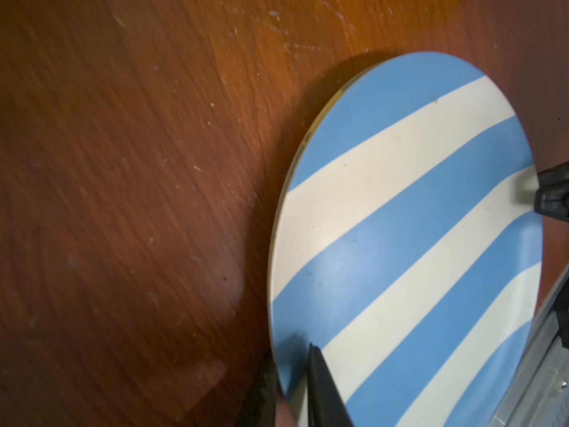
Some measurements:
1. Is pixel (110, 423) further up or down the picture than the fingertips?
down
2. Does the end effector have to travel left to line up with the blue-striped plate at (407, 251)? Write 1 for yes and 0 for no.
0
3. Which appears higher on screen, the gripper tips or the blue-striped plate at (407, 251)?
the blue-striped plate at (407, 251)
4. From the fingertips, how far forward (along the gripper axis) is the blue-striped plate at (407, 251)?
43 mm
